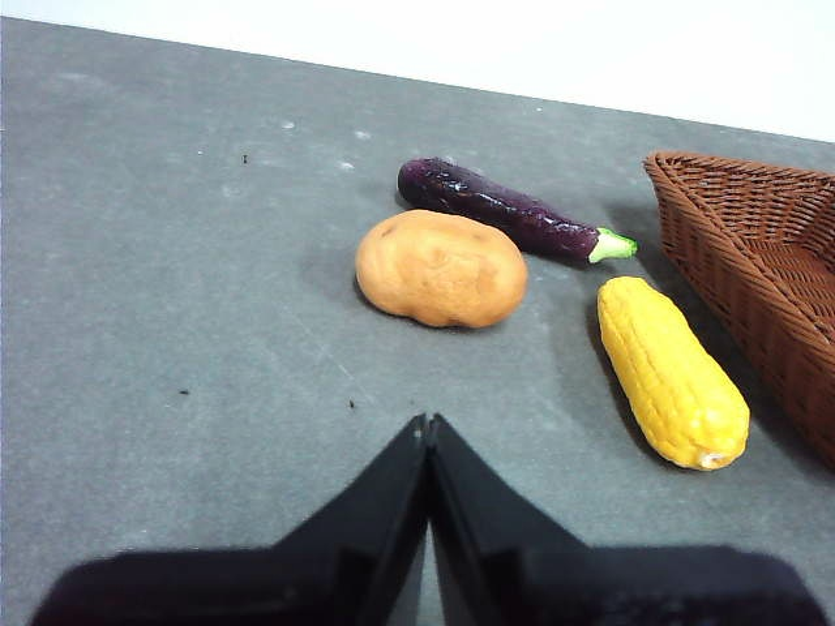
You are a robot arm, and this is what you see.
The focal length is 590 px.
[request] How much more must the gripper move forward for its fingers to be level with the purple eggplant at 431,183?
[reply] 30.1 centimeters
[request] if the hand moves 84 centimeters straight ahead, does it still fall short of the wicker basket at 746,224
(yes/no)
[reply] No
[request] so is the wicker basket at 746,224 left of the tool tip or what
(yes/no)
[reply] No
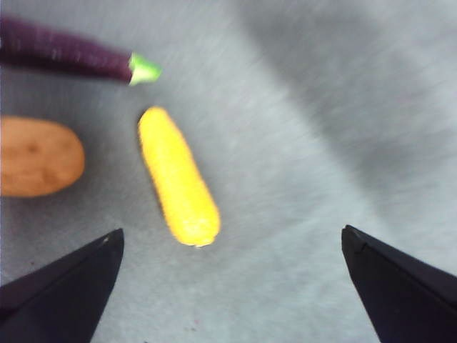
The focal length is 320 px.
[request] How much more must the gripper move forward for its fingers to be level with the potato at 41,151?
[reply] 11.3 centimeters
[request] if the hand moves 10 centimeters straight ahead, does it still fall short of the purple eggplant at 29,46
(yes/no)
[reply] Yes
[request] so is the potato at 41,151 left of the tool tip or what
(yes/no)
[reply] Yes
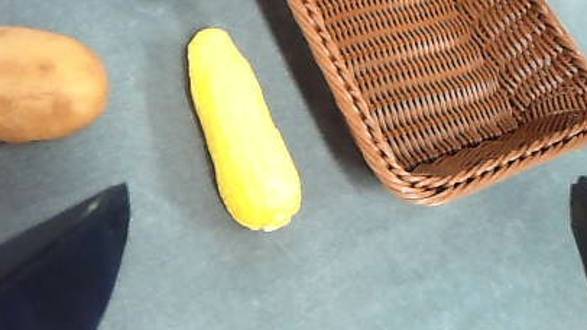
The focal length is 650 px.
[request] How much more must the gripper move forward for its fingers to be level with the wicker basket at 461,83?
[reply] 34.3 centimeters
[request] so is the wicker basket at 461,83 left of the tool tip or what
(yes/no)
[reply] No
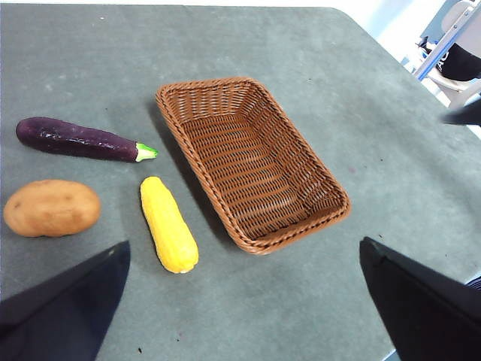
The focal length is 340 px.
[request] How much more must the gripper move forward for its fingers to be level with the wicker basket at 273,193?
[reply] 36.5 centimeters
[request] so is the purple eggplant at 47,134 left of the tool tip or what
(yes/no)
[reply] Yes
